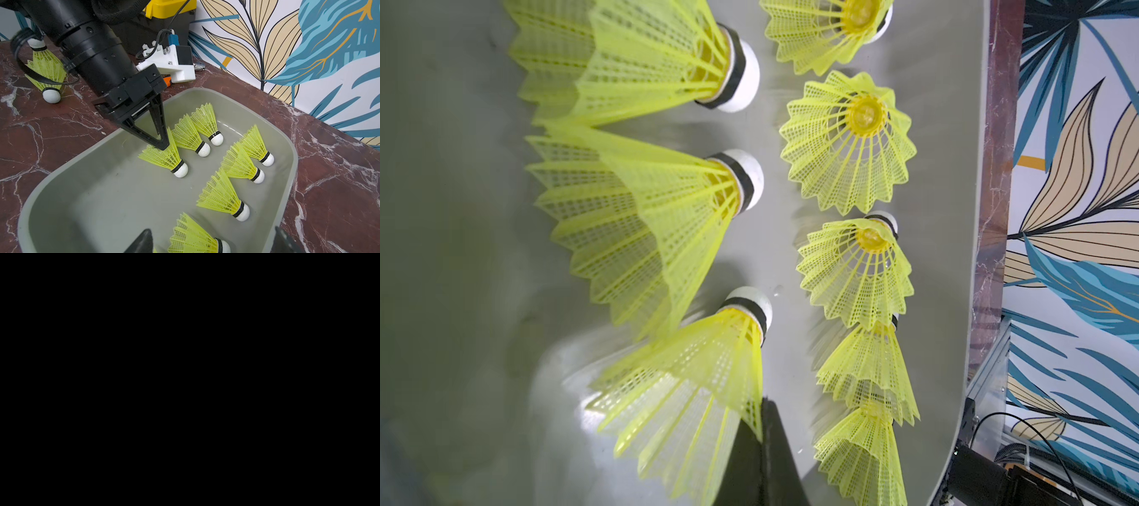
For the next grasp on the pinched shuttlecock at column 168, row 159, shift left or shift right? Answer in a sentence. Aligning the TCP with the pinched shuttlecock at column 168, row 159 requires a shift to the left.
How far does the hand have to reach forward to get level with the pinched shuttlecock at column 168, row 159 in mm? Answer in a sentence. The gripper's remaining advance to be level with the pinched shuttlecock at column 168, row 159 is 170 millimetres.
